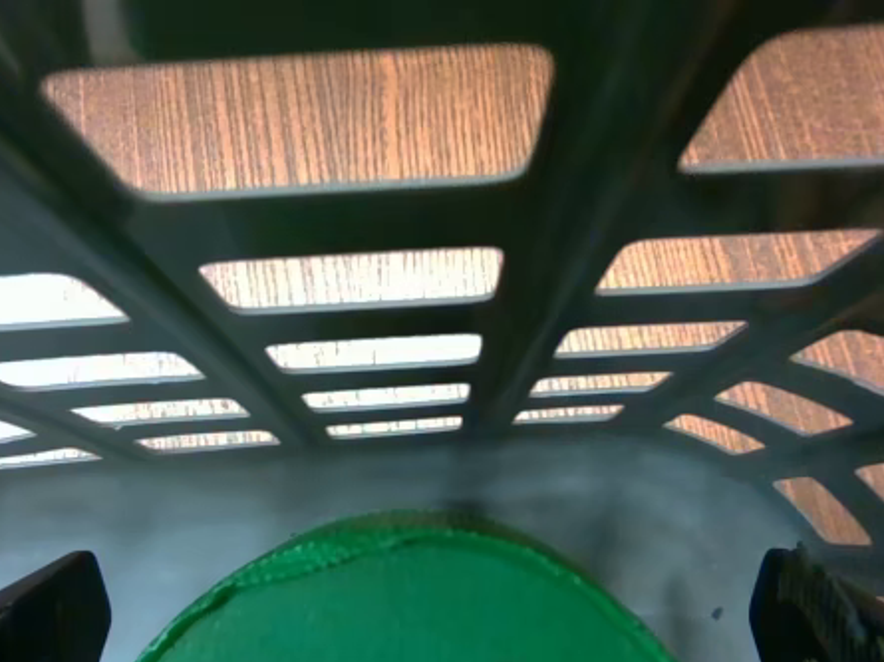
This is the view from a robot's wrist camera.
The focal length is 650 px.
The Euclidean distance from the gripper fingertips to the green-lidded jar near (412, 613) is 3.1 centimeters.
